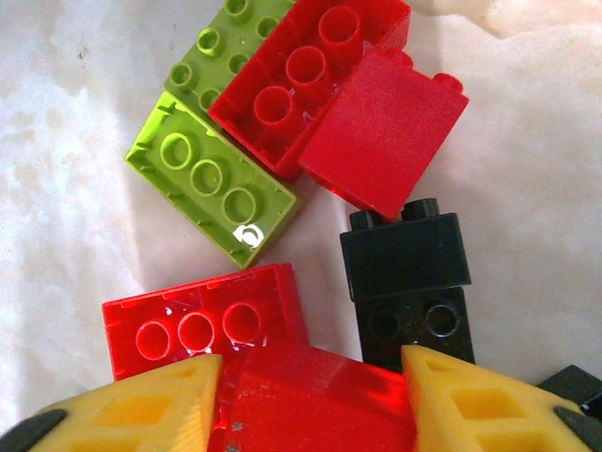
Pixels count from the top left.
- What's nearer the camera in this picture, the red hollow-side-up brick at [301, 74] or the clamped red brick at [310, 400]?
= clamped red brick
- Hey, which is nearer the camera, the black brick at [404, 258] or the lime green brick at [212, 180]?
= black brick
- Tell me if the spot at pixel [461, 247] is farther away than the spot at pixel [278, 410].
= yes
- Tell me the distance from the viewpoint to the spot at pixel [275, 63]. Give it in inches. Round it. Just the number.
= 5
